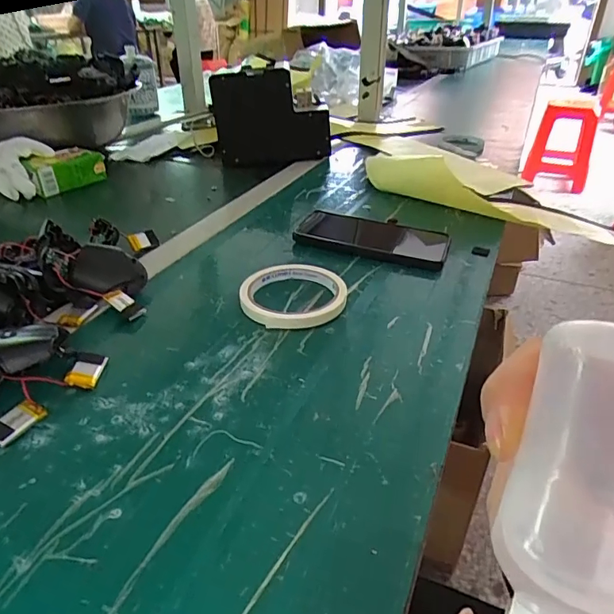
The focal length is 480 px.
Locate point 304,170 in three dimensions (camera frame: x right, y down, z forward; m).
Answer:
(-0.004, -0.214, 0.758)

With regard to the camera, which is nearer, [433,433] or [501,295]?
[433,433]

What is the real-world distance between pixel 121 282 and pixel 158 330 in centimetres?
6.8

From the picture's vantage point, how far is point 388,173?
26.84 inches

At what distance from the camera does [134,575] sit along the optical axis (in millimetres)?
232

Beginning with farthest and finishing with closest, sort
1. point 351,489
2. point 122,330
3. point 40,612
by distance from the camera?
point 122,330 > point 351,489 > point 40,612

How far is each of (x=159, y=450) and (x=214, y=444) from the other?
0.110 feet

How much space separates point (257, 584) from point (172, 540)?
0.163ft

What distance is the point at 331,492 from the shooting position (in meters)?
0.276

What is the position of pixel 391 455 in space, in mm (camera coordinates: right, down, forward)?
(52, 91, 297)

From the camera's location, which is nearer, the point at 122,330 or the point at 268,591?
the point at 268,591

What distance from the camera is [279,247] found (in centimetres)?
53.4

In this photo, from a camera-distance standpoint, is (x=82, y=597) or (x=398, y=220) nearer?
(x=82, y=597)

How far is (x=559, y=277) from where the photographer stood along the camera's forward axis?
2221 mm

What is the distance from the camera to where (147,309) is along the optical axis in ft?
1.394

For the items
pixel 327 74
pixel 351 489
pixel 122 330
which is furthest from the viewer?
pixel 327 74

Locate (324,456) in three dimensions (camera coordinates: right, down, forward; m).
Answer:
(0.010, 0.091, 0.296)

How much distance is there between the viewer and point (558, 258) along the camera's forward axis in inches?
92.34

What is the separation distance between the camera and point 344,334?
401mm

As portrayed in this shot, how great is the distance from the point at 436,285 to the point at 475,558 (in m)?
0.805

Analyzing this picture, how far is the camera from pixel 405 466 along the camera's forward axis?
0.289 m

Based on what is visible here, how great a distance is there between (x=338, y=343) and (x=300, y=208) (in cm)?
28.8

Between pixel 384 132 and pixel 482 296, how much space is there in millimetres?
665
